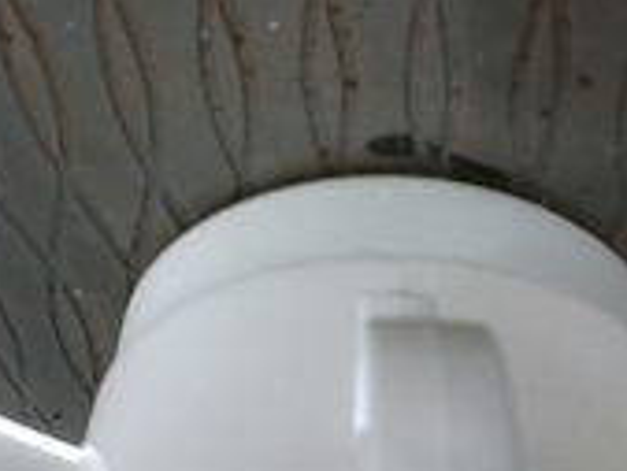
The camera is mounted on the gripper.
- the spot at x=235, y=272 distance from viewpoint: 11.6 centimeters
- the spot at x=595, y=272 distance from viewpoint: 11.8 centimeters
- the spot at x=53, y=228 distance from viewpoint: 13.0 centimeters
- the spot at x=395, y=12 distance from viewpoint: 10.1 centimeters
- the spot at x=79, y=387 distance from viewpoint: 15.4 centimeters
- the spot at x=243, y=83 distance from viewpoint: 11.0 centimeters
